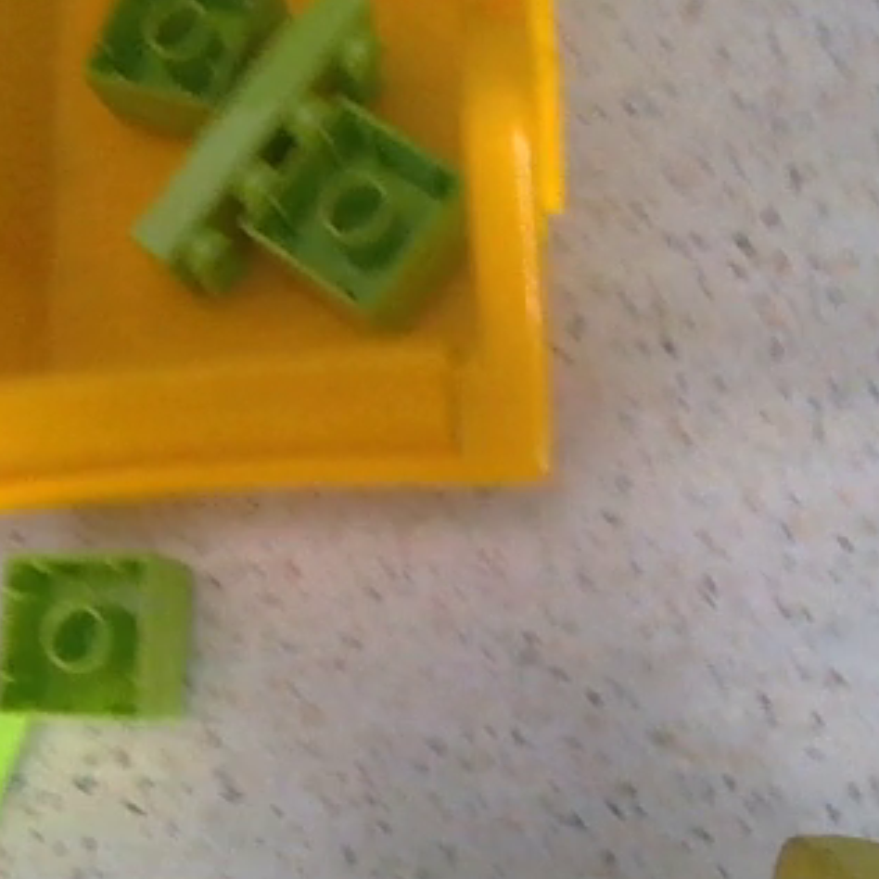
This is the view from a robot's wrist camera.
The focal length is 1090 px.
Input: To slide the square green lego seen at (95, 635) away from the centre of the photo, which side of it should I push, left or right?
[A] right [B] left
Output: [A]
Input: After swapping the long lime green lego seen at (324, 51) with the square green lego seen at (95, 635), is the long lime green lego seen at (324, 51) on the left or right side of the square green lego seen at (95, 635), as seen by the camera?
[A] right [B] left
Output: [B]
